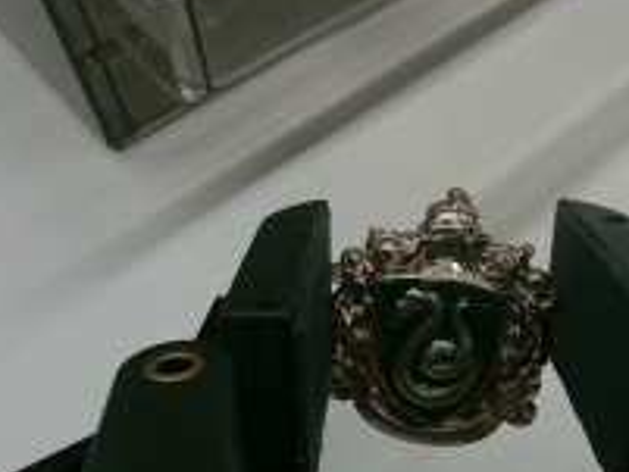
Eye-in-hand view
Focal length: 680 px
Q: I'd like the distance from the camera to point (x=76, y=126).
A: Depth: 258 mm.
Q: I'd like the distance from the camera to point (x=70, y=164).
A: Depth: 248 mm.
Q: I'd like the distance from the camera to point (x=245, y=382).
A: Depth: 82 mm.
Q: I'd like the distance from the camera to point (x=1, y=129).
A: Depth: 260 mm.
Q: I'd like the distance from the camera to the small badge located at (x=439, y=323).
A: Depth: 101 mm.
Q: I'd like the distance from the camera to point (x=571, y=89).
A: Depth: 251 mm.
